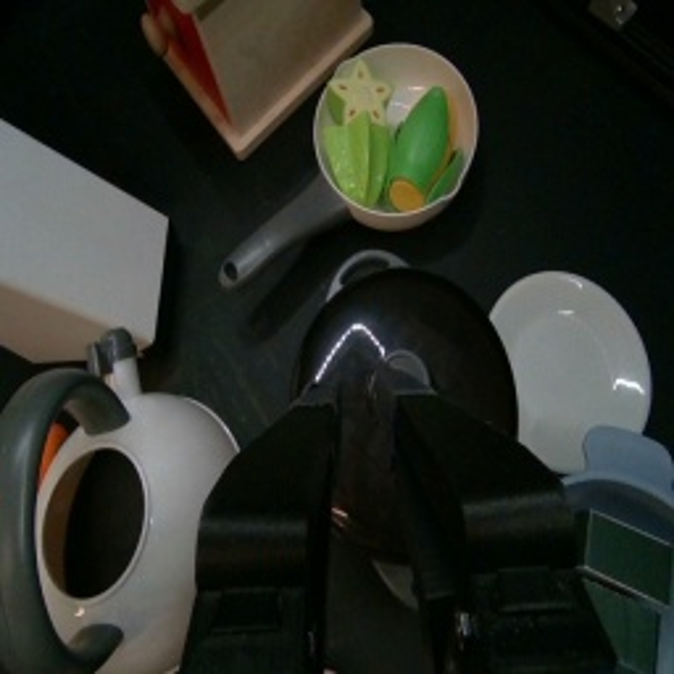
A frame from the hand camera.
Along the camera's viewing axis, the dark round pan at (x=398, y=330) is 220 millimeters out.
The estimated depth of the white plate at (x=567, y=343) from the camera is 258 millimeters.
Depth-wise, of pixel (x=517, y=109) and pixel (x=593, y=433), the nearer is pixel (x=593, y=433).
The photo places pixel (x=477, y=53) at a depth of 339 millimeters.
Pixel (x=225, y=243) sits 313 millimeters from the camera.
